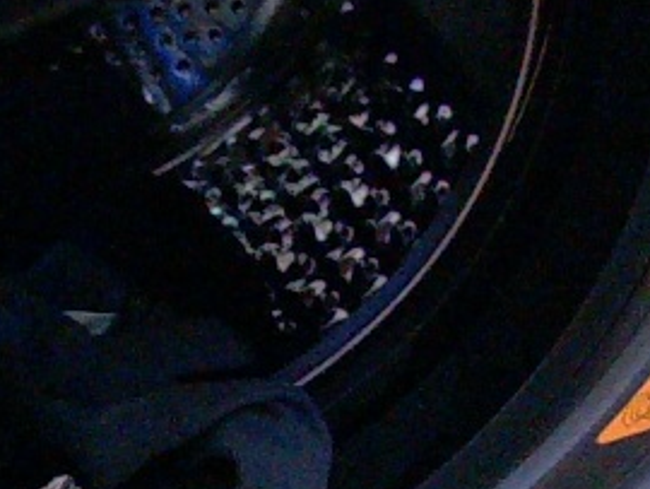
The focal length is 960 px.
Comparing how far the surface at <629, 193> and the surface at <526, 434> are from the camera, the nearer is the surface at <629, 193>.
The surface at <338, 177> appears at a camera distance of 26 inches.
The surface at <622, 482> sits 14 inches from the camera.
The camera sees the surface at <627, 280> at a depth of 12 inches.
